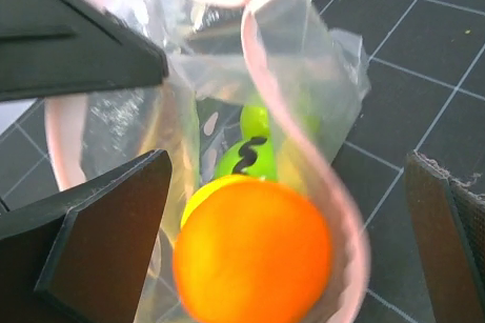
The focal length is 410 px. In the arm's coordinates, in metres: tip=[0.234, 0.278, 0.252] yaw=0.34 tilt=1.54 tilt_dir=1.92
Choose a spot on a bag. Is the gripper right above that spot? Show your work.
Bag: at (256, 47)
Spot straight below the gripper: (380, 312)
Error right in the picture ~ -0.003 m
Error up in the picture ~ 0.037 m
Picture right, in the arm's axes = (cos(yaw), sin(yaw)) = (cos(0.34), sin(0.34)) = (0.943, 0.333)
Picture up, in the arm's axes = (-sin(yaw), cos(yaw)) = (-0.333, 0.943)
Move = error right * picture right + error up * picture up = -0.003 * (0.943, 0.333) + 0.037 * (-0.333, 0.943) = (-0.015, 0.034) m
New position = tip + move = (0.234, 0.278) + (-0.015, 0.034) = (0.219, 0.312) m
Distance to move = sqrt((-0.015)**2 + 0.034**2) = 0.037 m
Lined up (within 0.02 m)? 0.037 >= 0.02, so no
